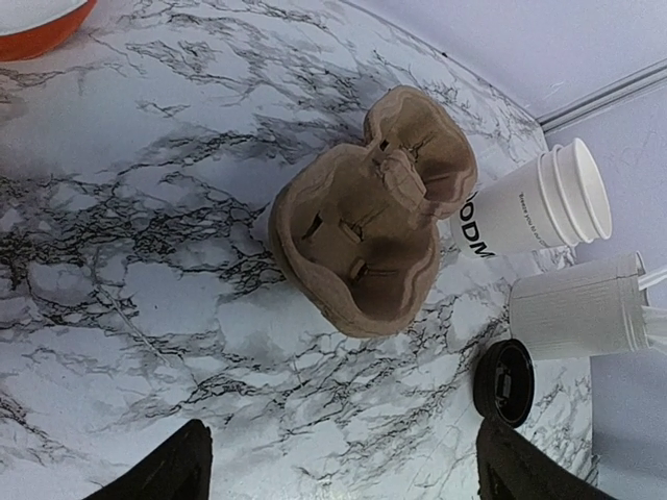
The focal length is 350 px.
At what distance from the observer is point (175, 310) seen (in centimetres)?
18.2

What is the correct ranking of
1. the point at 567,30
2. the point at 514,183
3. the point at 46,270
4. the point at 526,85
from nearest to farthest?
the point at 46,270 → the point at 514,183 → the point at 567,30 → the point at 526,85

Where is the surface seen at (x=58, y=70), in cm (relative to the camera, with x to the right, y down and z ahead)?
(-18.8, -12.5, 16.0)

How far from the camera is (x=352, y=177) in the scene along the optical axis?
0.229 m

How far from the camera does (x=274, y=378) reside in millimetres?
206

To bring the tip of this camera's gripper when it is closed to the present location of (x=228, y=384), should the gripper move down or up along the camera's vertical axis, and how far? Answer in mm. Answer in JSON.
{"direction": "down", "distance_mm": 21}

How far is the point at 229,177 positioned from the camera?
219mm

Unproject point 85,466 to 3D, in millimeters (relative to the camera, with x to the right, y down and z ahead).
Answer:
(-135, 111, 130)

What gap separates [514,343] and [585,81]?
0.562 m

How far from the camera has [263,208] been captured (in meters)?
0.228

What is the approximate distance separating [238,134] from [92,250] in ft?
0.409

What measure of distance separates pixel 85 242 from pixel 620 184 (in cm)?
80.5

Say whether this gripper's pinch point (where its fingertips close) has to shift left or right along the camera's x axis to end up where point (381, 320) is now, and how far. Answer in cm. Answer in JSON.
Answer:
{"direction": "right", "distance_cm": 2.2}

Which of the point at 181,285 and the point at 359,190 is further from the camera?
the point at 359,190

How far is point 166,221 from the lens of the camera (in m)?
0.190

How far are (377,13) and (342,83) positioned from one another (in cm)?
19.4

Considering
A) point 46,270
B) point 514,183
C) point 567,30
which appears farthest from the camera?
point 567,30

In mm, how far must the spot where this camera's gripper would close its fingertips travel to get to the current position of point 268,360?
122

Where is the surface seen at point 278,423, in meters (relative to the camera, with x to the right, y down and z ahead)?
(-0.038, 0.103, 0.199)

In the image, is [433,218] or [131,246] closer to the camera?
[131,246]

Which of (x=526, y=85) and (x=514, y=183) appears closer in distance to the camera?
(x=514, y=183)

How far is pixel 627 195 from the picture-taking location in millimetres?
524

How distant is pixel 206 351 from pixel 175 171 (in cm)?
11.1

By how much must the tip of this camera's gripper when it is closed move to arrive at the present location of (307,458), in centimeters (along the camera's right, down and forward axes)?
(-2.2, 7.8, 11.0)

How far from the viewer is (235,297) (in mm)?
204

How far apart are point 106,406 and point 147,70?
217 mm

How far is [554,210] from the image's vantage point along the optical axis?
23.8 cm
